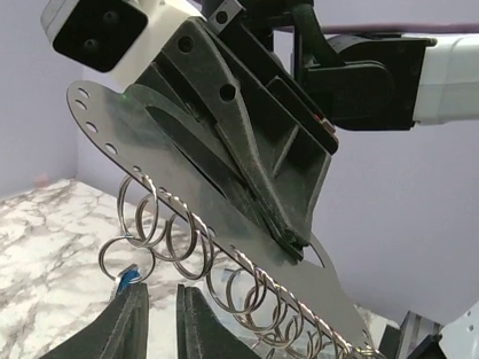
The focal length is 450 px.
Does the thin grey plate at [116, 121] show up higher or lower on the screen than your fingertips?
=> higher
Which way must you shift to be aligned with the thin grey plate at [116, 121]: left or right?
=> left
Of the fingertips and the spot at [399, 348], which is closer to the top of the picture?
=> the fingertips
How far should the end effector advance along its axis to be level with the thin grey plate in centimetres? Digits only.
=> 4.1
